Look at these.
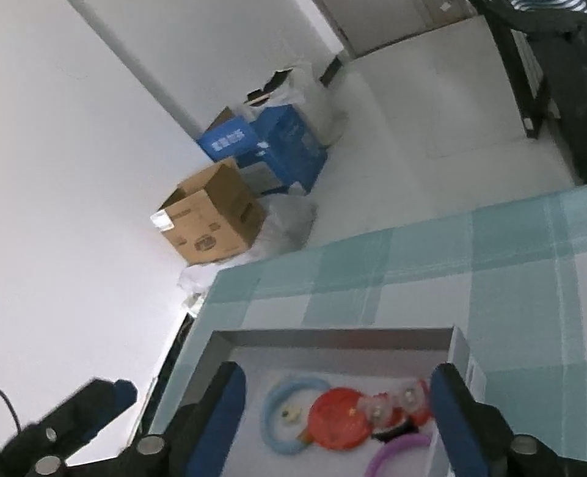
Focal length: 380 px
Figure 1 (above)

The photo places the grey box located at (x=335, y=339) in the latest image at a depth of 20 cm.
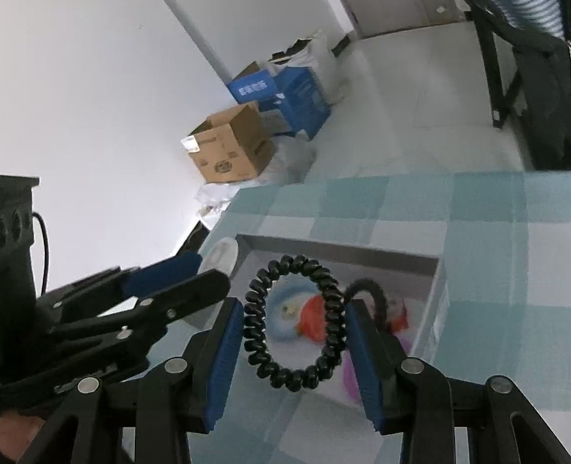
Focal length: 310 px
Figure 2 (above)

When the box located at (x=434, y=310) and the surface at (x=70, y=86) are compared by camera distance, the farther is the surface at (x=70, y=86).
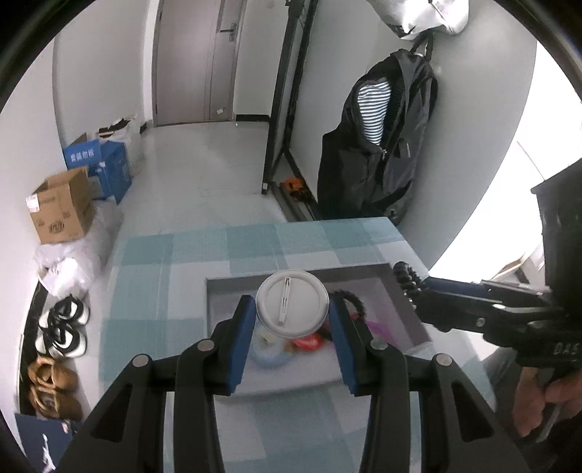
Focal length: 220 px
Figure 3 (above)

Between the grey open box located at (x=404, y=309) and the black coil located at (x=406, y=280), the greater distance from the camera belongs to the grey open box.
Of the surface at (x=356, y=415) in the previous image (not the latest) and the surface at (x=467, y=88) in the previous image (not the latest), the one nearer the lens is the surface at (x=356, y=415) in the previous image (not the latest).
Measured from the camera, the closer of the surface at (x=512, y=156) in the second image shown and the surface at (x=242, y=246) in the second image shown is the surface at (x=242, y=246) in the second image shown.
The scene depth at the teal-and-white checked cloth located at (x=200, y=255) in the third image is 27 cm.
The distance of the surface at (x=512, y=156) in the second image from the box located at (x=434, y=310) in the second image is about 86 cm.
